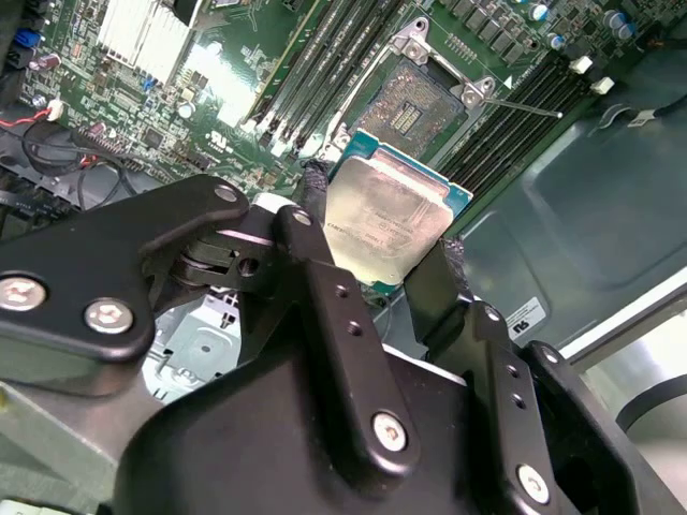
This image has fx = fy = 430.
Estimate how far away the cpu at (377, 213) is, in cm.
14.9
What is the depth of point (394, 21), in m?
0.246
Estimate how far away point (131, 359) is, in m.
0.059
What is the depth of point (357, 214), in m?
0.141
